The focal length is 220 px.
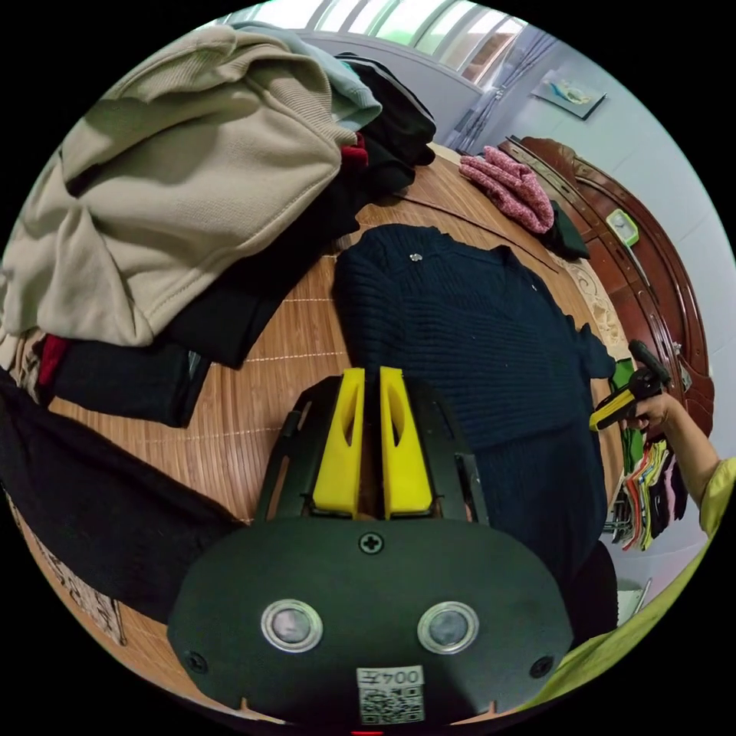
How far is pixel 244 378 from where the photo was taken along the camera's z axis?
0.563 feet

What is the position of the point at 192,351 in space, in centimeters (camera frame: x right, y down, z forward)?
(-15.3, -2.0, 14.9)

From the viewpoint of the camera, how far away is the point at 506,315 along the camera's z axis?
1.031 feet

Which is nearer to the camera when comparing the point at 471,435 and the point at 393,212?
the point at 471,435

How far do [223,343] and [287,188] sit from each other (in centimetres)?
13.3

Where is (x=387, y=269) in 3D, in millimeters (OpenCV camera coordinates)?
(21, -129, 246)

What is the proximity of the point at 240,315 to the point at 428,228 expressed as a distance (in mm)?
325

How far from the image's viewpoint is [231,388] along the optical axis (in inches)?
6.50

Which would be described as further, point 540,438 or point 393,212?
point 393,212

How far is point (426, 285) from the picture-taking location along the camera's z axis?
26.4 centimetres

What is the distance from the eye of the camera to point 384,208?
32.1 centimetres

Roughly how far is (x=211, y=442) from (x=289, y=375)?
9.1 centimetres

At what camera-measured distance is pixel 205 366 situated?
0.16 m

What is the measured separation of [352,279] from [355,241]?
0.10 m

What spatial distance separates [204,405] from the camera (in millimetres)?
152

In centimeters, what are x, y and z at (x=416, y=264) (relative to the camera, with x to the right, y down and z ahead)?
(6.4, -15.1, 27.1)

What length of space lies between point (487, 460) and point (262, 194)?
31.6 centimetres

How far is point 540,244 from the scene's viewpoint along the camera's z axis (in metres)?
0.66

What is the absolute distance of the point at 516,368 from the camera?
0.930ft

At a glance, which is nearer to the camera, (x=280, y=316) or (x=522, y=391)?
(x=280, y=316)

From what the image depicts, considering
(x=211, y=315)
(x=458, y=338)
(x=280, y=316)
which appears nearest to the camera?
(x=211, y=315)

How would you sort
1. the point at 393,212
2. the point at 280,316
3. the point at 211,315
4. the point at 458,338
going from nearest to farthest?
the point at 211,315 → the point at 280,316 → the point at 458,338 → the point at 393,212

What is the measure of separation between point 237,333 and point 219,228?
0.09 metres
